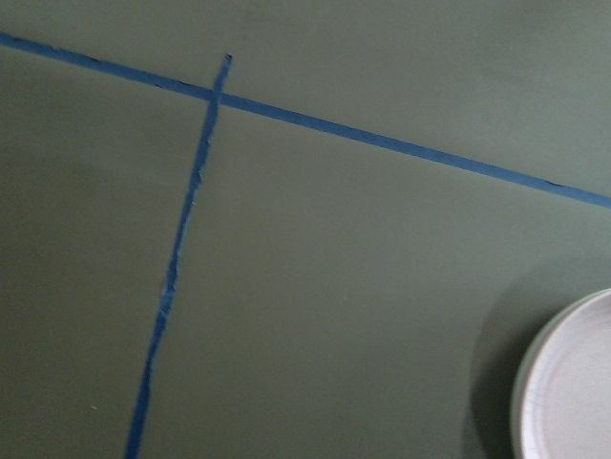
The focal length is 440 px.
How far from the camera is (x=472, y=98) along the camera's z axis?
1.301 feet

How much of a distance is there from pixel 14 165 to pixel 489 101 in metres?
0.405

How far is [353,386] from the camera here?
36.1cm

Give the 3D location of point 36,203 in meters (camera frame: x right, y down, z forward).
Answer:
(-0.215, -0.023, 0.353)

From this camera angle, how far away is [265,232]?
366mm

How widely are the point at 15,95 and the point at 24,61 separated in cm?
2.9

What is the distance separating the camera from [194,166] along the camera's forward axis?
366 millimetres

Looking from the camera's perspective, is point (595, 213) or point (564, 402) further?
point (595, 213)

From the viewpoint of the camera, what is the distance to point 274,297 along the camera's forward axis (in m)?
0.361

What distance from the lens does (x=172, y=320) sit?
0.352 meters

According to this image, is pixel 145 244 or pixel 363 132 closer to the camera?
pixel 145 244

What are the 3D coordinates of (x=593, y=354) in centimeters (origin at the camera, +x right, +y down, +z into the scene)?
(23.9, 10.2, 36.8)

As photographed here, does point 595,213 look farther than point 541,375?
Yes

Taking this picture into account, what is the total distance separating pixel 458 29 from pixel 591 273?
0.248m

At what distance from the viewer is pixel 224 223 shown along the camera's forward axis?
14.30 inches

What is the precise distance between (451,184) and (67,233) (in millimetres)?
321

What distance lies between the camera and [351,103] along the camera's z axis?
1.261 ft

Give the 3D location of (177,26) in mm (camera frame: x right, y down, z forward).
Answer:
(-110, -175, 378)

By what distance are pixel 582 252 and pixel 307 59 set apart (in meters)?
0.296

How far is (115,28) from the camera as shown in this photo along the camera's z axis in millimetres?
372

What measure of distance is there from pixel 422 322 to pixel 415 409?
0.071 metres
